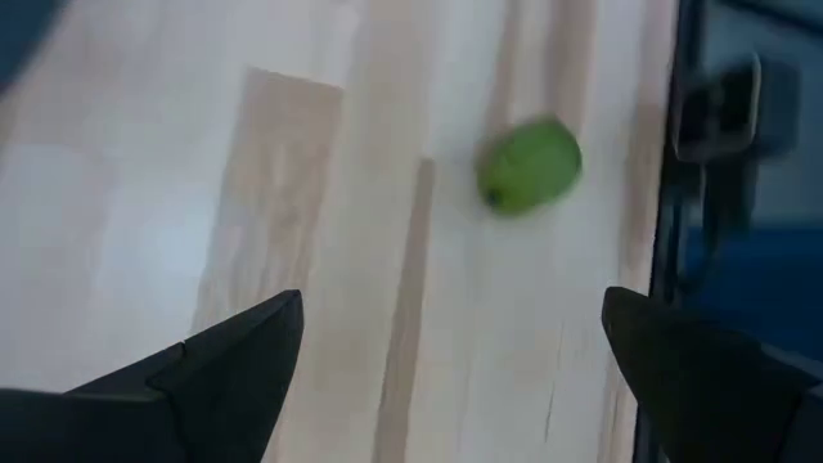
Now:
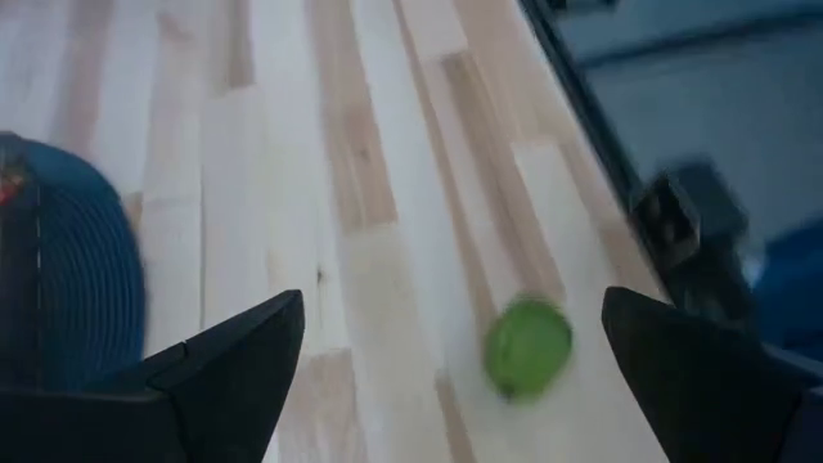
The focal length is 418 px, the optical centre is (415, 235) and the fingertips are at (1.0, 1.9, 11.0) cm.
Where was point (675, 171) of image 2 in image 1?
[765, 63]
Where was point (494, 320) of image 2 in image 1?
[502, 129]
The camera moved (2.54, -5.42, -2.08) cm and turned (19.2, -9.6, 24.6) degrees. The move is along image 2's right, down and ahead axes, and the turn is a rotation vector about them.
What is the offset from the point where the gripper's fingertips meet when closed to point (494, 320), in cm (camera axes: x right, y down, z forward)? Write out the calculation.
In image 1: (502, 129)
Lens distortion: small
With the camera's turn undone = (502, 129) rotated by (-19.2, 9.6, -24.6) degrees = (548, 225)
Shift in y = 225 − 320 = -95 px
Pixels from centre = 225 − 235 = -10 px
Depth = (focal length × move down − pixels from centre × move ahead) ÷ shift = (418 × (-5.42) − (-10) × (-2.08)) ÷ (-95) = (-2265.56 − 20.8) ÷ (-95) = -2286.36 ÷ (-95) = 24.1 cm
Right of the camera = (x − centre x) × depth ÷ focal length = (494 − 415) × 24.1 ÷ 418 = 4.6 cm
Down from the camera = (y − centre y) × depth ÷ focal length = (320 − 235) × 24.1 ÷ 418 = 4.9 cm
From the fingertips = (right, down, depth) − fingertips = (4.6, 4.9, 24.1) − (1.0, 1.9, 11.0) = (3.6, 3.0, 13.1) cm
If I closed now, would that point be between the fingertips? no
